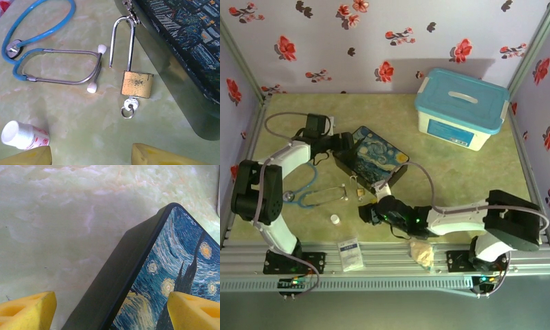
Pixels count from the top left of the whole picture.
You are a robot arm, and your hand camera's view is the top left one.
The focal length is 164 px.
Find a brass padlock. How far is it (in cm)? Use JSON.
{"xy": [137, 84], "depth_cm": 16.7}
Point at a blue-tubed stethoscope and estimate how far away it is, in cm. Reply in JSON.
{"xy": [36, 49], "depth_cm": 29.8}
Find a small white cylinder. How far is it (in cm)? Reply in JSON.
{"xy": [22, 135], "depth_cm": 17.3}
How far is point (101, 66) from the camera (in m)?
0.223
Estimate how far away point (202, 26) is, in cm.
9.5
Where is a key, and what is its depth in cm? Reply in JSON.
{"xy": [129, 106], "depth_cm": 18.0}
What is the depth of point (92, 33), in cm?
26.0
